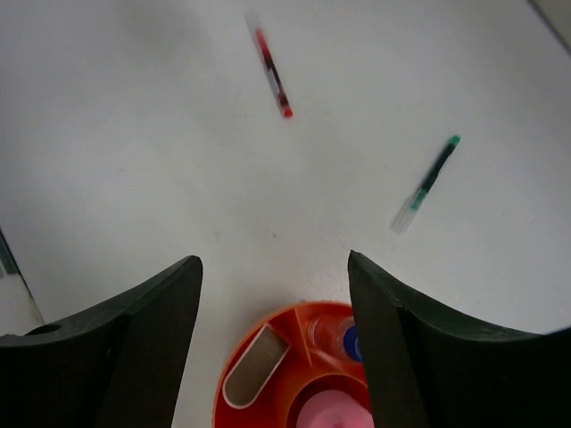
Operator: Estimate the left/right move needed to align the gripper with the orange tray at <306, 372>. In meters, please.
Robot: 0.018 meters right or so.
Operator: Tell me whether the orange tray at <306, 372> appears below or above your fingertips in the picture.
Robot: In the picture, the orange tray at <306, 372> is below the fingertips.
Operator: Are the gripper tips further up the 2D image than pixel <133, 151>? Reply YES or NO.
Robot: NO.
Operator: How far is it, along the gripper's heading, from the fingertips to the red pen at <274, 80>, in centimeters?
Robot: 28.9 centimeters forward.
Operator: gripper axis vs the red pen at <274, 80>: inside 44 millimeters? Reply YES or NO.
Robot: NO
